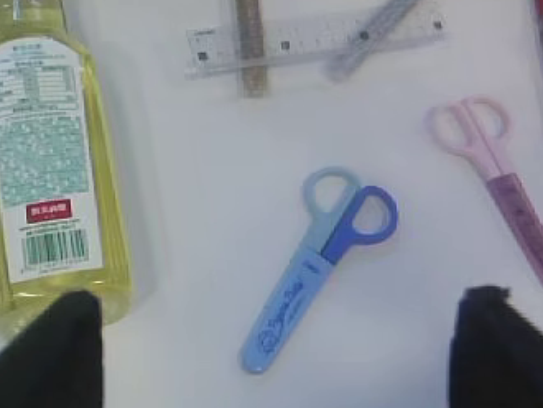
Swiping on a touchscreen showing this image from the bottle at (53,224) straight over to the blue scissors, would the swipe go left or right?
right

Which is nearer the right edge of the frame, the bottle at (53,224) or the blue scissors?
the blue scissors

